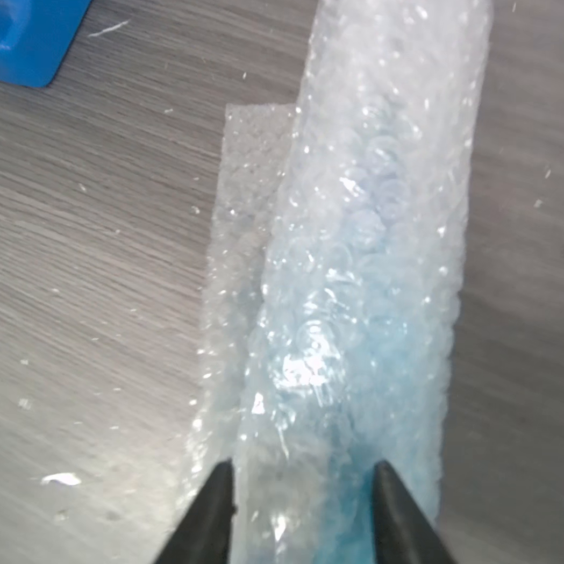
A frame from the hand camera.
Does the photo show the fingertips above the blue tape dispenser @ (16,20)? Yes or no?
No.
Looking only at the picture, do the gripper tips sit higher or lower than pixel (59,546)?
In the picture, the gripper tips appear higher than pixel (59,546).
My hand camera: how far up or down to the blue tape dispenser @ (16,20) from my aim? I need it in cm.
11.1 centimetres up in the tool frame.
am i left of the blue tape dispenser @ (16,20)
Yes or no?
No
